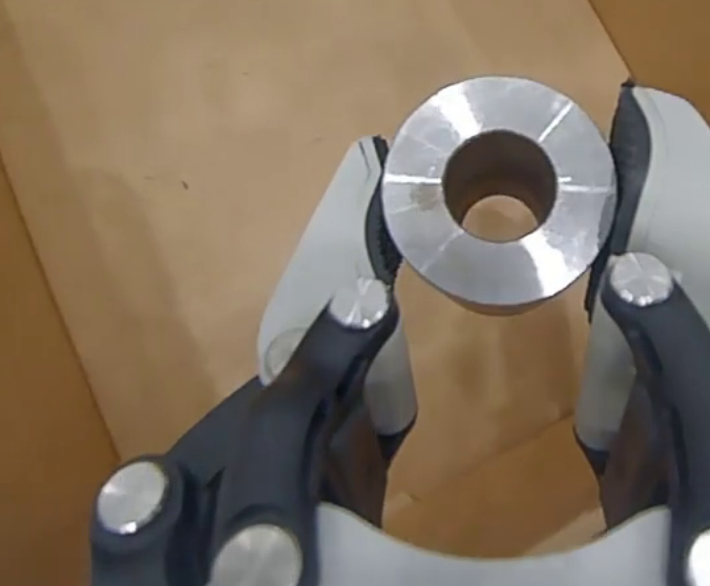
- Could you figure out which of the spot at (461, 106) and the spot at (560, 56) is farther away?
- The spot at (560, 56)
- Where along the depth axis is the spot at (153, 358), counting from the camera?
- Approximately 22.6cm
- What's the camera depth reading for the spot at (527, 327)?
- Approximately 20.7cm
